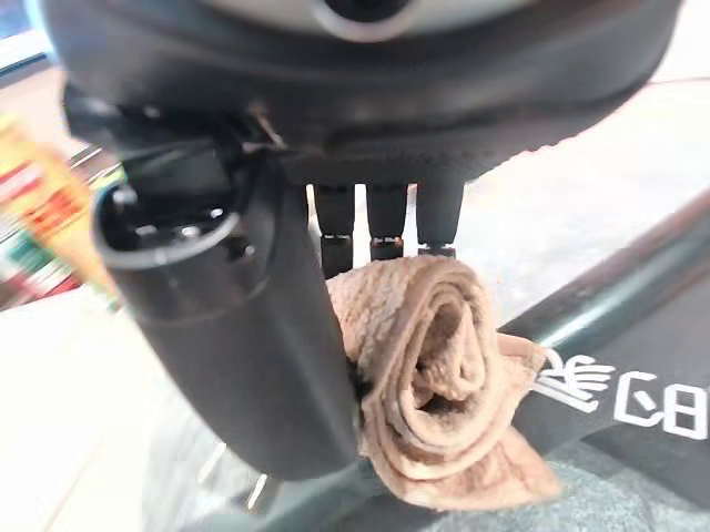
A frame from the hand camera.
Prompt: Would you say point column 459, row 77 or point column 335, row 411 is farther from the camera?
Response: Of point column 459, row 77 and point column 335, row 411, the one with the larger depth is point column 335, row 411.

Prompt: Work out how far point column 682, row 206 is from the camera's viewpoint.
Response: Measured from the camera, point column 682, row 206 is 185 mm away.

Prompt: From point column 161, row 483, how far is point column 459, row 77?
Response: A straight line from point column 161, row 483 to point column 459, row 77 would be 265 mm long.

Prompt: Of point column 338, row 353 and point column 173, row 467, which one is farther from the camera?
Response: In this photo, of point column 173, row 467 and point column 338, row 353, the more distant one is point column 173, row 467.

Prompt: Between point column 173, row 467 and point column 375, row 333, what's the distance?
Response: The 3D distance between point column 173, row 467 and point column 375, row 333 comes to 202 mm.

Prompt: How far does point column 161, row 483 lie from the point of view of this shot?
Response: Point column 161, row 483 appears at a camera distance of 210 mm.

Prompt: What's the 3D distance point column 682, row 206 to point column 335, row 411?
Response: Point column 335, row 411 lies at a distance from point column 682, row 206 of about 223 mm.

